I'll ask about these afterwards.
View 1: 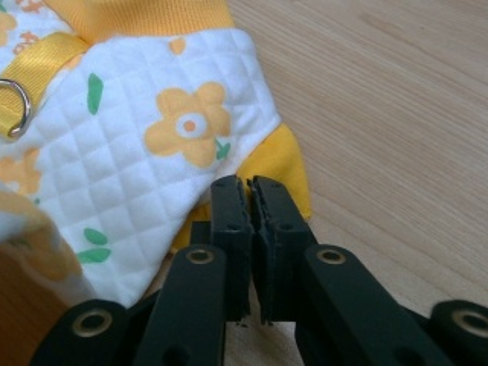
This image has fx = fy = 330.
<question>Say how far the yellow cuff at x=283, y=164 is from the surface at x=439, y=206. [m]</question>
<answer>About 0.06m</answer>
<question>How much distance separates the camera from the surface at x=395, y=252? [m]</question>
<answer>About 0.11m</answer>
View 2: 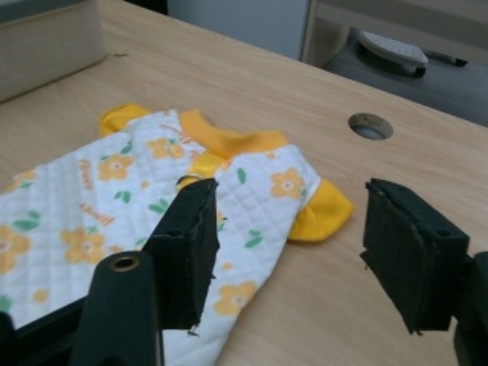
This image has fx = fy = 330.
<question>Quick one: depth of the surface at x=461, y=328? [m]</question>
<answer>About 0.07m</answer>
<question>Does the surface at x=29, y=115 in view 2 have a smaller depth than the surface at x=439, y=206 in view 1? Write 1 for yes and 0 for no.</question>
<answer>0</answer>
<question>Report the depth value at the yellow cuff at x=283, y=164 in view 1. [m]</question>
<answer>About 0.10m</answer>
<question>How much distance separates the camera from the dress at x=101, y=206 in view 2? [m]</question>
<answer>About 0.24m</answer>
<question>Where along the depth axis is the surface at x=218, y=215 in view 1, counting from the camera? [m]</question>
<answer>About 0.08m</answer>
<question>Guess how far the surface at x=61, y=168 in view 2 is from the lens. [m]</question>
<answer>About 0.26m</answer>
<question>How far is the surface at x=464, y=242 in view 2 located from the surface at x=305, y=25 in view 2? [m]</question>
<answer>About 1.41m</answer>
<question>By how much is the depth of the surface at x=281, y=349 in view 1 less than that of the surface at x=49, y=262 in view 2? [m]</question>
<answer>0.11m</answer>
